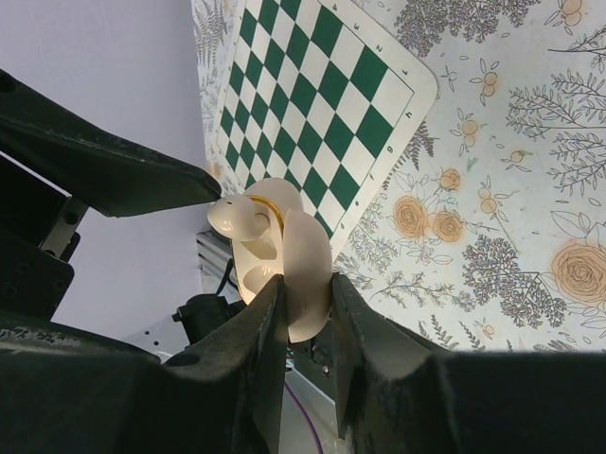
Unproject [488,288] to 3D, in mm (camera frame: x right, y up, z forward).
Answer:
(147, -49, 321)

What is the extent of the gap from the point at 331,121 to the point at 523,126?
20.4 centimetres

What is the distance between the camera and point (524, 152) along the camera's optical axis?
0.278m

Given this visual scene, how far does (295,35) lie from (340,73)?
0.282ft

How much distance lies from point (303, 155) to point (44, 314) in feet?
1.180

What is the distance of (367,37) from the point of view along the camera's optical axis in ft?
1.218

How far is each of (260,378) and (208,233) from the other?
76.9cm

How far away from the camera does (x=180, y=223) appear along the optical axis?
836mm

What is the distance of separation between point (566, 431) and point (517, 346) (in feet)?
1.070

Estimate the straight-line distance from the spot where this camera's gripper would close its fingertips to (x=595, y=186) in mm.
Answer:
208

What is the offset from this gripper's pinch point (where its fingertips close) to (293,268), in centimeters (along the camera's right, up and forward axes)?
(-0.5, 0.7, -1.8)

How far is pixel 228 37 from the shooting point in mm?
582

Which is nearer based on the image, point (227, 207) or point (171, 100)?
point (227, 207)

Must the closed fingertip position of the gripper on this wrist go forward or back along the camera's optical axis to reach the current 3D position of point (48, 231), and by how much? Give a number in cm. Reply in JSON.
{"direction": "forward", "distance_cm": 2.9}

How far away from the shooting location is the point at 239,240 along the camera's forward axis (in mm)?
153

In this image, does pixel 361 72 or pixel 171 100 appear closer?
pixel 361 72

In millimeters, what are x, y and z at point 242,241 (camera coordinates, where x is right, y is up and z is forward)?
(-22, -5, 152)

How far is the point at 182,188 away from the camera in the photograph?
0.475 feet

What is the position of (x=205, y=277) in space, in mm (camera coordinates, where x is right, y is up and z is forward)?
(-204, -107, 866)

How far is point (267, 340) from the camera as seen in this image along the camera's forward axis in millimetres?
96

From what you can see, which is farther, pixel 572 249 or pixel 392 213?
pixel 392 213

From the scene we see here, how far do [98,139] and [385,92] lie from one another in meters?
0.285

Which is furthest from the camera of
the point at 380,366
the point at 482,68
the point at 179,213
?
the point at 179,213

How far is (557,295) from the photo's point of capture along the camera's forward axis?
0.278 metres

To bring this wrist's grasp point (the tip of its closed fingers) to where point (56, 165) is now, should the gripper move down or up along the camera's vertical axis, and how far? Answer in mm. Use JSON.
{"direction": "up", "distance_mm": 43}

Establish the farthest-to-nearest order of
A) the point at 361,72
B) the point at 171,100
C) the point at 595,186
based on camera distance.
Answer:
the point at 171,100
the point at 361,72
the point at 595,186

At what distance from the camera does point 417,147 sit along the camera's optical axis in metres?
0.351
